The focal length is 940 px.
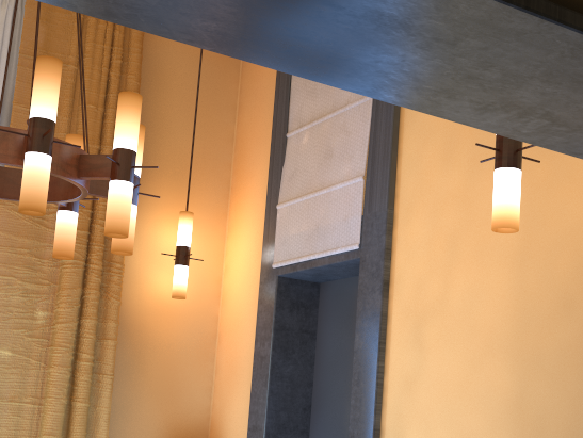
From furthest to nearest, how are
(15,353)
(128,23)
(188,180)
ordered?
(188,180) > (15,353) > (128,23)

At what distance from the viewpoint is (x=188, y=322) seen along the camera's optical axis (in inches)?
234

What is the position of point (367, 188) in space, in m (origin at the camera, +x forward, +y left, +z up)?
(4.71, -0.38, 0.15)

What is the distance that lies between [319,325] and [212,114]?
1.67 m

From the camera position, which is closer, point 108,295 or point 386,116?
point 386,116

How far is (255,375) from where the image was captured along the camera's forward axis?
540cm

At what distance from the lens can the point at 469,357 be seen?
385cm

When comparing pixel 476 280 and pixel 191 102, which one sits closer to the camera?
pixel 476 280

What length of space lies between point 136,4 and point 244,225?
407cm

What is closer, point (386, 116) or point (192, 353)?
point (386, 116)

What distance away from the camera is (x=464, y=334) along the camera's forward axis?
3.90 metres

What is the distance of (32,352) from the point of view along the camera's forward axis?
531cm

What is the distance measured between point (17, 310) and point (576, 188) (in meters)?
3.20

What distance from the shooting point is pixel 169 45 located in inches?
244

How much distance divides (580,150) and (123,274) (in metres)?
3.54

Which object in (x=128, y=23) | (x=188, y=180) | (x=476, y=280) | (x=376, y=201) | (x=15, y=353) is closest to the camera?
(x=128, y=23)

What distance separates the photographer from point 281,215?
5.43 m

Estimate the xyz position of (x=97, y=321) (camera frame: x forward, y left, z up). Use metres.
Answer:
(5.45, 1.12, -0.59)

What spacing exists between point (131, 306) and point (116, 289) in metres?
0.27

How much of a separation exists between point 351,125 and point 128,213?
1.81 metres

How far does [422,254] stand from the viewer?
4.26 meters

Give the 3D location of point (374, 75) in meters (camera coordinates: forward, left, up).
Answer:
(2.17, -0.19, 0.32)

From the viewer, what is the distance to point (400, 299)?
435 centimetres
